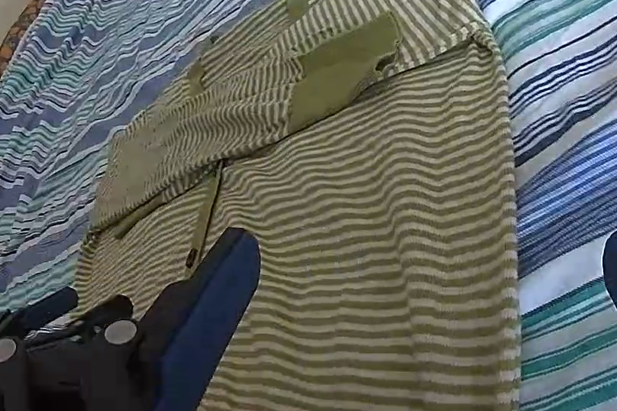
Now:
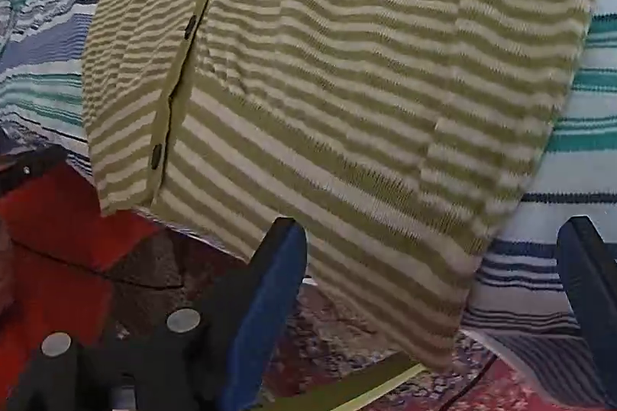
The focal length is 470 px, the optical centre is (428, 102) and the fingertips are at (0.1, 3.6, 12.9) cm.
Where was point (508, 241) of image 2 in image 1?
out of view
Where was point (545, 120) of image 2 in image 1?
[510, 410]
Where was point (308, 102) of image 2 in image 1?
out of view
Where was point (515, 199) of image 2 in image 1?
out of view
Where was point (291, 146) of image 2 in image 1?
out of view
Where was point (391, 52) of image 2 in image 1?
[369, 388]
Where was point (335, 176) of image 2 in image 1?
out of view
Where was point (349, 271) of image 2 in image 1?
out of view
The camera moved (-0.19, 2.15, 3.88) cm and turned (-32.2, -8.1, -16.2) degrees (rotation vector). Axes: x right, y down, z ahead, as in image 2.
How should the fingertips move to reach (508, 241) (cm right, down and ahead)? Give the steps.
Same point in image 1: out of view, so can't triangulate
Estimated depth ≈ 13.1 cm
Right of the camera ≈ 2.3 cm
Down from the camera ≈ 4.1 cm
Offset = (right, down, depth) − fingertips = (2.3, 4.1, 13.1) − (0.1, 3.6, 12.9) = (2.2, 0.5, 0.2) cm
Between the fingers? maybe
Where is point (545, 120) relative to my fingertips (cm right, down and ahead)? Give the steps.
Same point in image 1: (510, 410)
Lens distortion: too large to triangulate
Estimated depth ≈ 13.4 cm
Right of the camera = (x − centre x) × depth / focal length = (545 − 428) × 13.4 / 470 = 3.3 cm
Down from the camera = (y − centre y) × depth / focal length = (120 − 102) × 13.4 / 470 = 0.5 cm
Offset = (right, down, depth) − fingertips = (3.3, 0.5, 13.4) − (0.1, 3.6, 12.9) = (3.2, -3.1, 0.5) cm
Between the fingers? no
